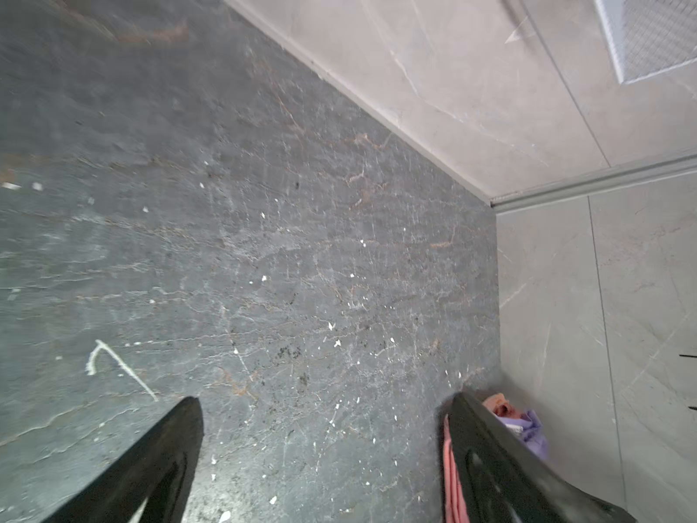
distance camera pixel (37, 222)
about 0.207 m

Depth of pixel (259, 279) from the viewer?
about 0.326 m

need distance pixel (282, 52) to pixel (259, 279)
about 0.287 m

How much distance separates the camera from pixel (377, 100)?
about 0.507 m

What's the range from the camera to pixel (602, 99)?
about 0.487 m

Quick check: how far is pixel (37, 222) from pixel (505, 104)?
about 0.625 m

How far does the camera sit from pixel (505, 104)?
about 0.507 m

